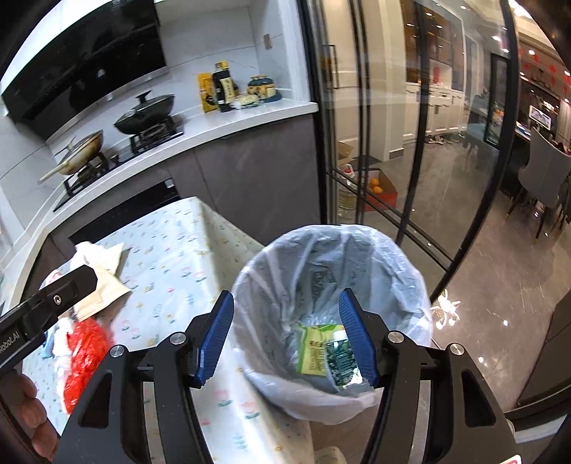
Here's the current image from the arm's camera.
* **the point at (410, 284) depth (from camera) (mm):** 242
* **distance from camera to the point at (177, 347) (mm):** 68
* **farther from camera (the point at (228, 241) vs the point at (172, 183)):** point at (172, 183)
